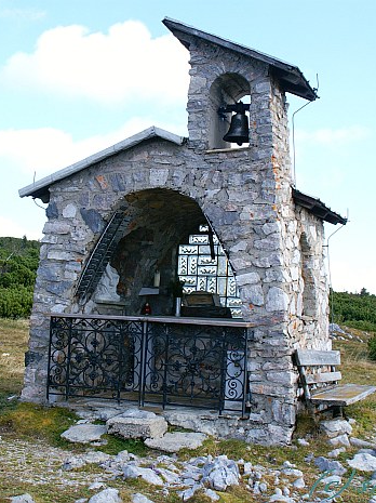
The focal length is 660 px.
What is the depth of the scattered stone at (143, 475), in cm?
590.4
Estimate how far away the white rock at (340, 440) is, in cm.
768.4
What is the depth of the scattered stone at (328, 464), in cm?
677.3
